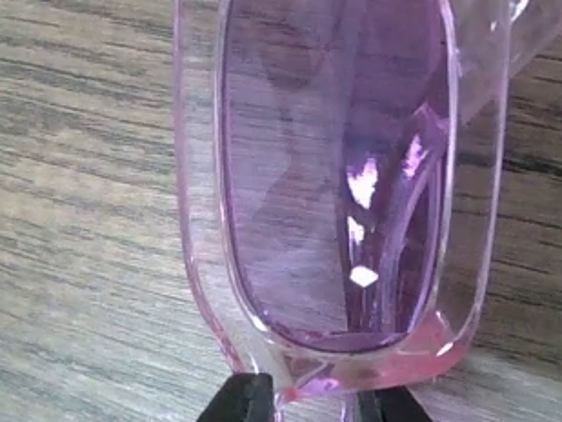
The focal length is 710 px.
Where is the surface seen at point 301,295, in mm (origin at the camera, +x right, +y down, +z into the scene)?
(3, 13, 115)

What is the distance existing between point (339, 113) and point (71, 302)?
0.066 m

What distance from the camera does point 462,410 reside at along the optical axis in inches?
4.43

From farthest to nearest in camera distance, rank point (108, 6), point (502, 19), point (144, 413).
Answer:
point (144, 413), point (108, 6), point (502, 19)

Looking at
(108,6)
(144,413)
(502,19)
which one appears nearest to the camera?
(502,19)

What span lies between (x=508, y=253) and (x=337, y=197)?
0.087ft

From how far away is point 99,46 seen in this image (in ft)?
0.391

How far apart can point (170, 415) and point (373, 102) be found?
0.234ft

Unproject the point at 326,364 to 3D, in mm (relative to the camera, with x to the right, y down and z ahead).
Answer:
(7, 23, 110)

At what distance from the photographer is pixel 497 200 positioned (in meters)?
0.101

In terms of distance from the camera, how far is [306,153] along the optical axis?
0.108 metres

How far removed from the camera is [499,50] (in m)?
0.094

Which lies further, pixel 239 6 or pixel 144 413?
pixel 144 413

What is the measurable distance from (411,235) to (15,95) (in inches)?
2.97

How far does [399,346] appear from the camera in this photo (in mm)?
111

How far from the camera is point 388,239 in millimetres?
107

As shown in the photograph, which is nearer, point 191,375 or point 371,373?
point 371,373

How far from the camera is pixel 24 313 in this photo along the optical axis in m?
0.142

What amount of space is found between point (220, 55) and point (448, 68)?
0.036 m

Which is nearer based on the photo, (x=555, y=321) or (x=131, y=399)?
(x=555, y=321)

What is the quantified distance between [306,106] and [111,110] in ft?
0.119

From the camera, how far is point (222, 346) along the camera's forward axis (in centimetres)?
12.2

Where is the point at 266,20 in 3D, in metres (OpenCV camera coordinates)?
(-0.002, -0.029, 0.105)
